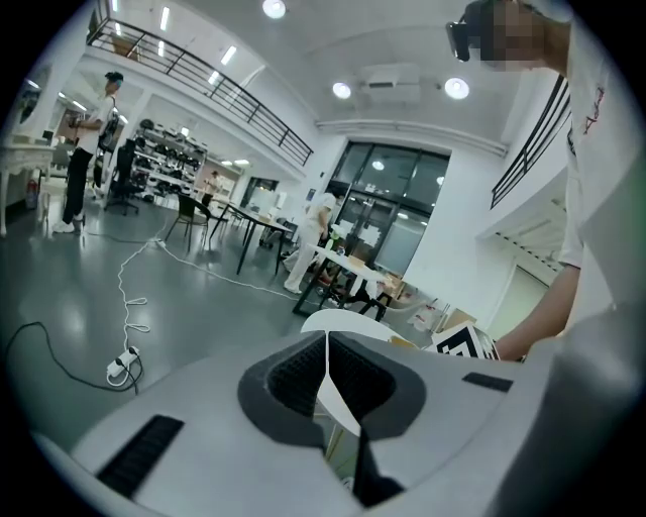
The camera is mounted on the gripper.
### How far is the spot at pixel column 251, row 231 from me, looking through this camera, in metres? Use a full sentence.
From the lens, the spot at pixel column 251, row 231 is about 1.779m away.

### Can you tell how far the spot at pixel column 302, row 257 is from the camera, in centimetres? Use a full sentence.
The spot at pixel column 302, row 257 lies at roughly 195.6cm from the camera.

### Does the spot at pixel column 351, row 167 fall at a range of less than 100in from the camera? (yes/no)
No.

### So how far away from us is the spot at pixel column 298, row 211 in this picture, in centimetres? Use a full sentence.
The distance between the lens and the spot at pixel column 298, row 211 is 533.0cm.

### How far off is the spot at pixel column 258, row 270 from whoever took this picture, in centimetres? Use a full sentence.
The spot at pixel column 258, row 270 is at a depth of 218.5cm.

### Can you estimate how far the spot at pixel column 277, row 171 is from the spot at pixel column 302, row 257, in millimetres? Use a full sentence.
The straight-line distance between the spot at pixel column 302, row 257 and the spot at pixel column 277, row 171 is 4739mm.

